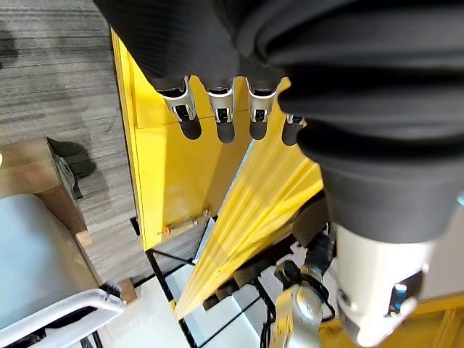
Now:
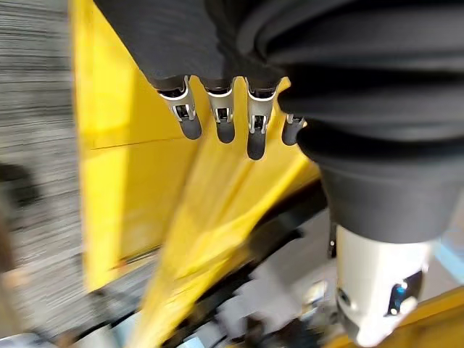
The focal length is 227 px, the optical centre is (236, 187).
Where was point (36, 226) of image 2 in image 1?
[93, 195]
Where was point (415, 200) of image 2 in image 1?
on the gripper
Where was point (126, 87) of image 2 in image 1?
hidden
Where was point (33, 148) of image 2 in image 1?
[83, 127]
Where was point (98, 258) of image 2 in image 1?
[146, 224]
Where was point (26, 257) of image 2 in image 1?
[87, 221]
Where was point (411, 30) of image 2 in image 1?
on the gripper
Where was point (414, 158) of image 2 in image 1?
on the gripper
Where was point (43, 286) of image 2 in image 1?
[103, 244]
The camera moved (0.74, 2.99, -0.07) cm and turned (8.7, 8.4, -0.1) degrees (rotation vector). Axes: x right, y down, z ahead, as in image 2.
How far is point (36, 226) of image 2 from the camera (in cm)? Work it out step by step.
In image 1: (93, 195)
Lens distortion: small
With the camera's turn undone = (93, 195) rotated by (-8.7, -8.4, 0.1) degrees = (38, 233)
Disparity in y = 233 − 226 = 7 px, too small to triangulate
Depth by eye ≈ 93.6 cm
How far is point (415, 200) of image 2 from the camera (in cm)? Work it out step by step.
In image 1: it moves with the camera, so can't triangulate
Depth by eye ≈ 6.6 cm
